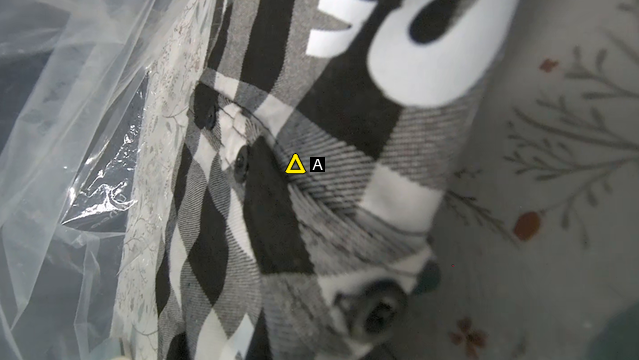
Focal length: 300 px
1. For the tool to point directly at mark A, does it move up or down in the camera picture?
up
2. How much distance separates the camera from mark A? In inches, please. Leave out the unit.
3.6
